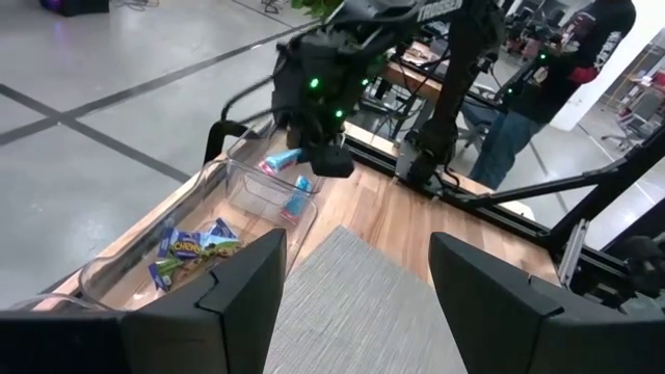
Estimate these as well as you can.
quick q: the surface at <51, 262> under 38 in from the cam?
no
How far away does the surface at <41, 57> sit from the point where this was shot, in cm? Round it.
224 cm, roughly.
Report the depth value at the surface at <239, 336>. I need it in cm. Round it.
7 cm from the camera.
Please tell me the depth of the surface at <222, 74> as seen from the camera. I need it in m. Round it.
2.96 m from the camera.
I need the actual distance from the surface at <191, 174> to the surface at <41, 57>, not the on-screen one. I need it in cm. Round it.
Somewhere around 147 cm.
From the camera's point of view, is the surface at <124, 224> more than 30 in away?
yes
